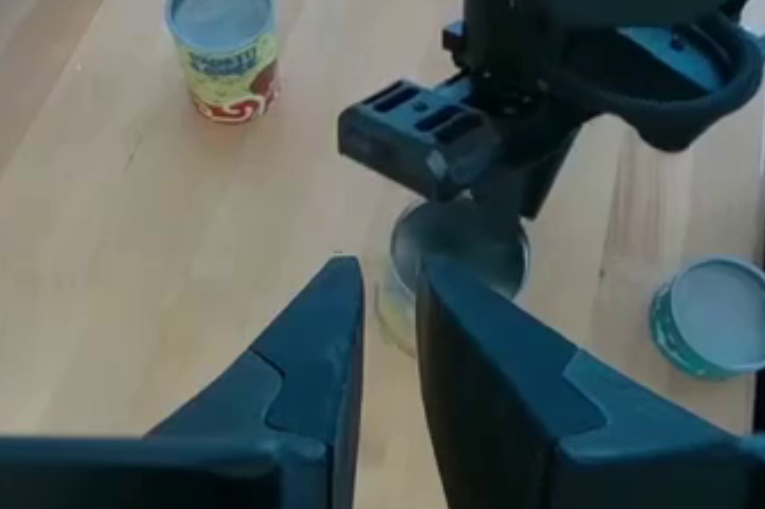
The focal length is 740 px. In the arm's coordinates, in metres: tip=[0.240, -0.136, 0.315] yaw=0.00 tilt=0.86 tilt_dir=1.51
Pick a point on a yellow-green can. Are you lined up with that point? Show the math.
Yellow-green can: pixel (222, 5)
Going straight down, the gripper lands at: (288, 493)
Error right in the image: about -0.047 m
Error up in the image: about 0.258 m
Image right, in the arm's axes = (cos(yaw), sin(yaw)) = (cos(0.00), sin(0.00)) = (1.000, 0.000)
Image up, in the arm's axes = (-sin(yaw), cos(yaw)) = (0.000, 1.000)
Move = error right * image right + error up * image up = -0.047 * (1.000, 0.000) + 0.258 * (0.000, 1.000) = (-0.047, 0.258) m
New position = tip + move = (0.240, -0.136) + (-0.047, 0.258) = (0.193, 0.122) m
Length of the move = sqrt((-0.047)^2 + 0.258^2) = 0.262 m
Lined up (within 0.02 m)? 0.262 >= 0.02, so no
